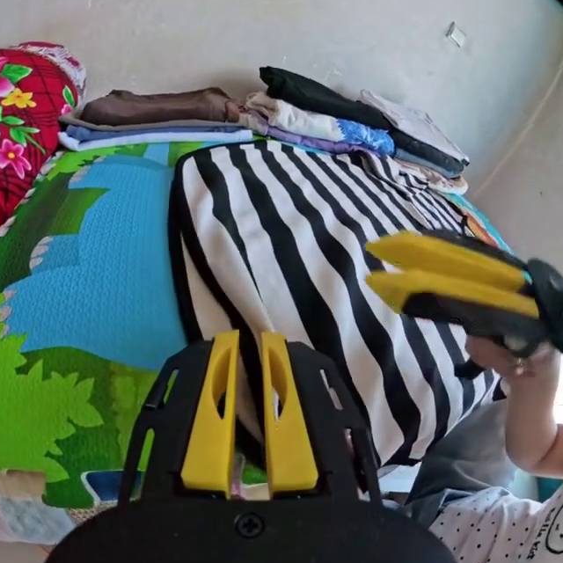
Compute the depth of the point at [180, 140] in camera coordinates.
approximately 22 in

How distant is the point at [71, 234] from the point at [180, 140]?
approximately 16 in

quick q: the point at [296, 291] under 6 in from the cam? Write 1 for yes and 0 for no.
0

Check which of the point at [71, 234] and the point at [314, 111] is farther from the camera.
the point at [314, 111]

